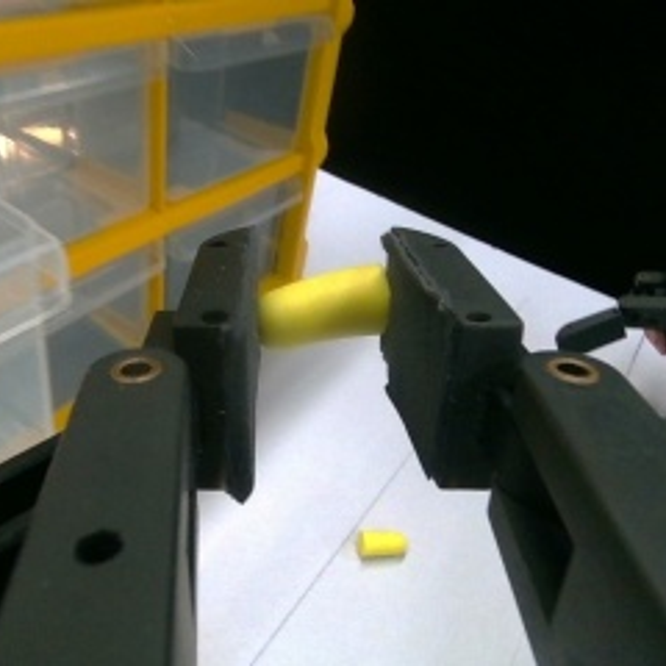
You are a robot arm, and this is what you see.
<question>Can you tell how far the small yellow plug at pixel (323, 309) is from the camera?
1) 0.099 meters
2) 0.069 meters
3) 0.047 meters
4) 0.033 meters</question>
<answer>1</answer>
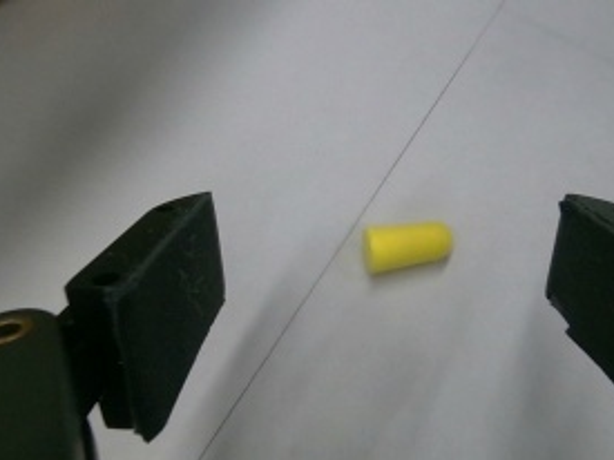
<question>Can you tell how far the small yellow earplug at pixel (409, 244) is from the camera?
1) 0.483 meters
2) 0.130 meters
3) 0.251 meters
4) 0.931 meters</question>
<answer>2</answer>
